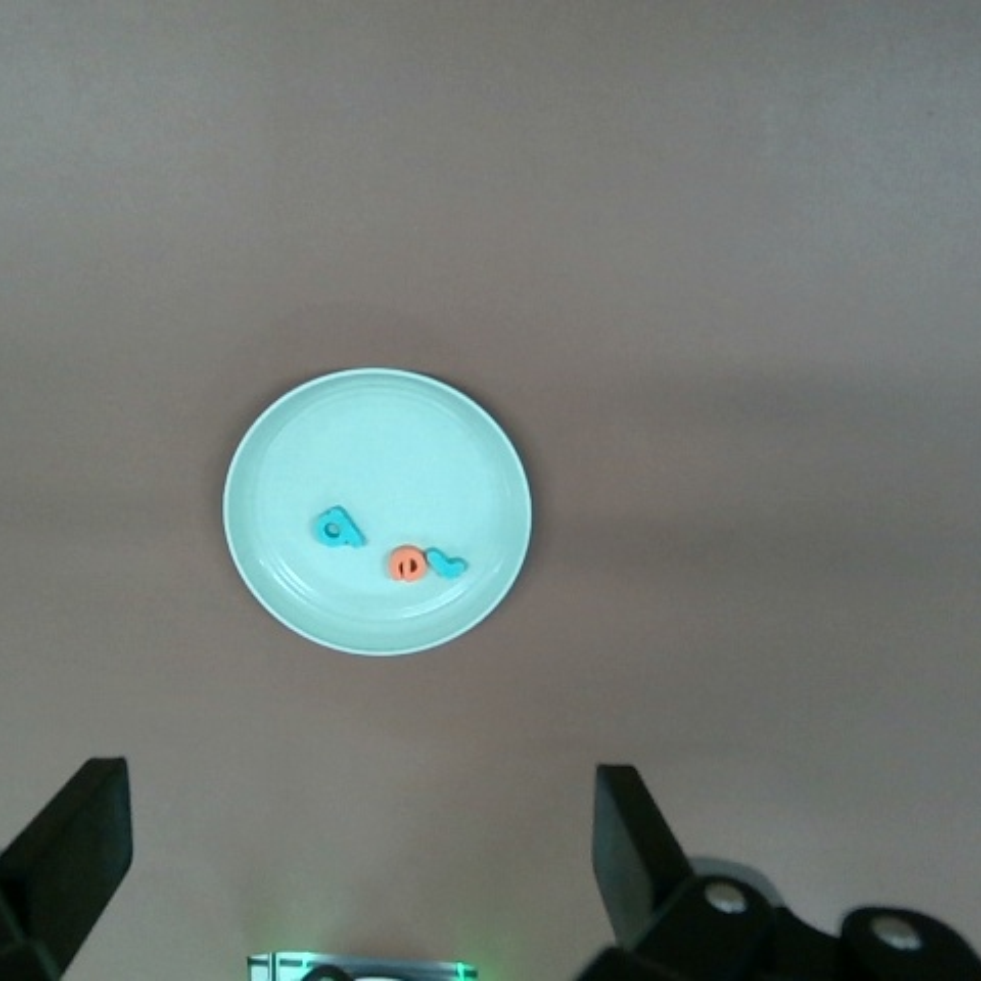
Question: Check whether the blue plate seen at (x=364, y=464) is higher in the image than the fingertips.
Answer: Yes.

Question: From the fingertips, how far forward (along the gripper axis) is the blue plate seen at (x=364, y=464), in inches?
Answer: 14 in.

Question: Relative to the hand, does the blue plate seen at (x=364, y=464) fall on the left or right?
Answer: Left.

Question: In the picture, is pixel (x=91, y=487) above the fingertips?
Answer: Yes.

